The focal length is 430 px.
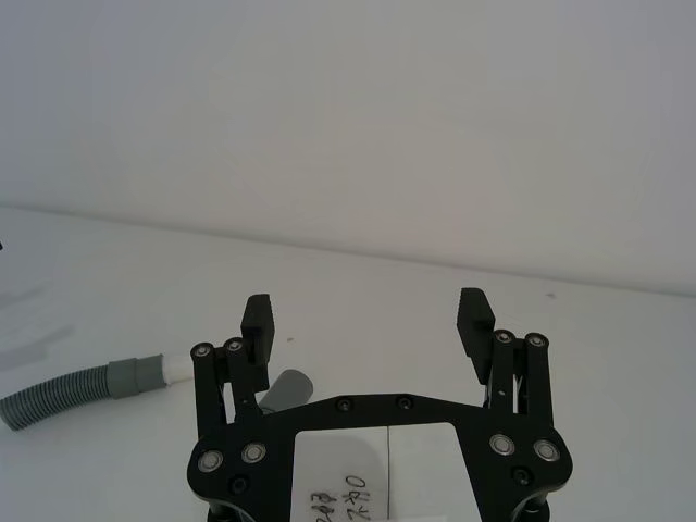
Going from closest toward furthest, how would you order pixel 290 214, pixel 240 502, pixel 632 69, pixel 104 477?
pixel 240 502 → pixel 104 477 → pixel 632 69 → pixel 290 214

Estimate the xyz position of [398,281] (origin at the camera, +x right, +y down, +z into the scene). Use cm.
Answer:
(5.1, 2.2, 45.5)

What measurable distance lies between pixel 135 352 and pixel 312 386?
0.511ft

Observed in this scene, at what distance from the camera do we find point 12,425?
0.284m

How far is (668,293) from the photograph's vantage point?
48.4 centimetres

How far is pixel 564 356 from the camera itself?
38.1 cm

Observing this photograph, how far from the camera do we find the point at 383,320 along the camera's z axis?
39.9cm

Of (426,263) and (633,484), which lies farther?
(426,263)

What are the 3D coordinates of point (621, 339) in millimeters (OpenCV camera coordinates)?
(259, 76, 404)

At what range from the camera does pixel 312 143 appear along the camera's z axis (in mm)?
471

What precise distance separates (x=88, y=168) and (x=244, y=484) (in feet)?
1.837

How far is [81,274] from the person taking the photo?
17.40 inches

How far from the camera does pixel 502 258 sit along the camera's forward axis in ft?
1.648

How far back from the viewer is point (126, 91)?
0.477 m

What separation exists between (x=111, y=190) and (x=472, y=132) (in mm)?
454

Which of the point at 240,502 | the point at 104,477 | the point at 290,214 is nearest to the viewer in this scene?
the point at 240,502

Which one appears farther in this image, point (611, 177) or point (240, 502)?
point (611, 177)

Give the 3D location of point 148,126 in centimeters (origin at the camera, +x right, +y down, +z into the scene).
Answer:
(-23.7, -15.8, 49.8)

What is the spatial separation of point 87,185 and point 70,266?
0.151 m

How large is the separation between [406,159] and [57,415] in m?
0.381

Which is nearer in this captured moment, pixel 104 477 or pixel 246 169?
pixel 104 477

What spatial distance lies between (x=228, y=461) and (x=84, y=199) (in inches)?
22.90

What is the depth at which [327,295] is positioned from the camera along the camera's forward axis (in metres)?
0.427
